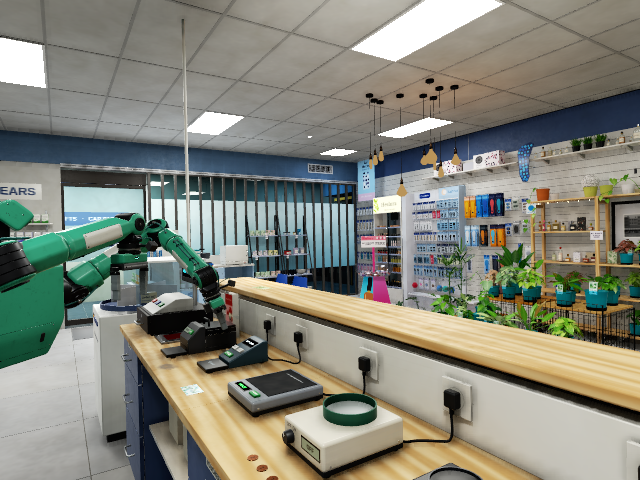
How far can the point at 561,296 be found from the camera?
13.268 feet

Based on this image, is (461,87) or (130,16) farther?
(461,87)

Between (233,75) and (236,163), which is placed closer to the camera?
(233,75)

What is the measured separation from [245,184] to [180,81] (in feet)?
12.289

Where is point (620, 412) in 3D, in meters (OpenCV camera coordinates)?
(0.526, 0.302, 0.726)

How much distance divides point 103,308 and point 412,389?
2597mm

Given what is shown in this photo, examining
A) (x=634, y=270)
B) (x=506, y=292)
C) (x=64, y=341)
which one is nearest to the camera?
(x=506, y=292)

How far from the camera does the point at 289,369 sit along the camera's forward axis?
4.554 ft

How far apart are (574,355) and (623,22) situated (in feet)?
11.861

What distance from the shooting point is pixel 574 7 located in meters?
3.052

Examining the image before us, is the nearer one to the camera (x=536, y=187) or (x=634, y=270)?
(x=634, y=270)

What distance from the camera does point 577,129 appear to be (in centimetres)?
544.7

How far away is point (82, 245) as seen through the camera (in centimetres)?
105.6

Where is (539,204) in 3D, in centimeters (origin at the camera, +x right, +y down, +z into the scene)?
(311.0, -50.3, 588.4)

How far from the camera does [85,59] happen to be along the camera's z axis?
374.9 cm

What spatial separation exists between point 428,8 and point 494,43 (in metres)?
0.956

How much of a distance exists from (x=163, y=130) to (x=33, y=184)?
6.939 ft

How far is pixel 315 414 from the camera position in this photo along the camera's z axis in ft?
3.168

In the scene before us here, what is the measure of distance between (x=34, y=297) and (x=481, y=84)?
183.04 inches

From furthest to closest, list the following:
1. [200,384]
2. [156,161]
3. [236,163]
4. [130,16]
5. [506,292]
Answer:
[236,163] → [156,161] → [506,292] → [130,16] → [200,384]

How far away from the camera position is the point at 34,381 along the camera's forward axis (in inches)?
160.15

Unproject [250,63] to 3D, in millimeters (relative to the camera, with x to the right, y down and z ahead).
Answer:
(-655, -1664, 3914)

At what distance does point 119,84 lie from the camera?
437.1 cm
